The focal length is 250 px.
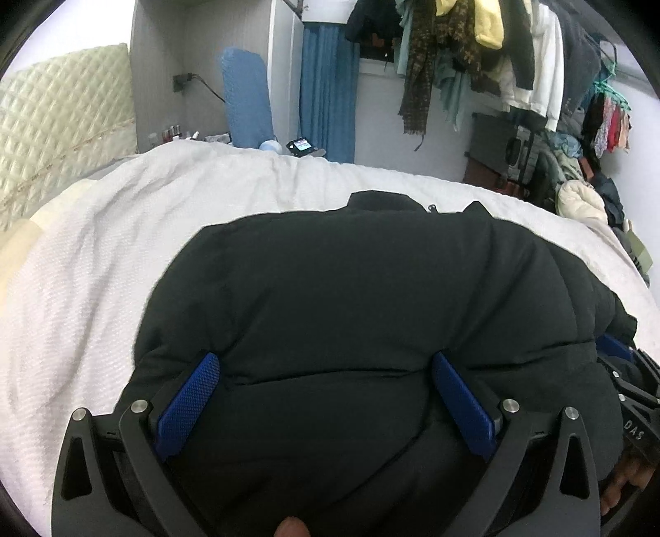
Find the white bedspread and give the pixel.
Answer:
(103,248)

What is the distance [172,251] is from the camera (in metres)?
0.280

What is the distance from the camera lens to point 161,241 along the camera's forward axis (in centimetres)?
29.1

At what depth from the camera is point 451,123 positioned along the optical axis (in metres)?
1.153

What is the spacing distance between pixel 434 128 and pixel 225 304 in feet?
7.005

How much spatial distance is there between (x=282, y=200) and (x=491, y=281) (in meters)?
0.347

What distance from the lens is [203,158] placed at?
51.0cm

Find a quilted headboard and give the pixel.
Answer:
(61, 124)

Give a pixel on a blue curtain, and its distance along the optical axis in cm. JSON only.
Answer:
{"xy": [327, 90], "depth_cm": 141.4}

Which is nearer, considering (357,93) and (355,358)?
(355,358)

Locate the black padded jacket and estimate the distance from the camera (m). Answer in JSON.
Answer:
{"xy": [371, 289], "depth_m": 0.115}

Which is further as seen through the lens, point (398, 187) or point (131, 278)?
point (398, 187)

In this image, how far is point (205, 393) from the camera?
0.303ft

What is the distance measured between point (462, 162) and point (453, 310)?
2238 mm

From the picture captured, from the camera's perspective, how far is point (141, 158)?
372mm

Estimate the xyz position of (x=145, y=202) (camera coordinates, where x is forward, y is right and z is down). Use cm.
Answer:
(33.2, -29.7, -12.4)

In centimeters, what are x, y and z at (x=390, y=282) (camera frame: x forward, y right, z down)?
(11.6, 3.0, 0.2)

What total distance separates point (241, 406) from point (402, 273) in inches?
3.74

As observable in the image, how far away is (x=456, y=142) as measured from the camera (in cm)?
167.7

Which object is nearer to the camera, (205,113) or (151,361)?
(151,361)

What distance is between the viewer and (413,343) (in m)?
0.108
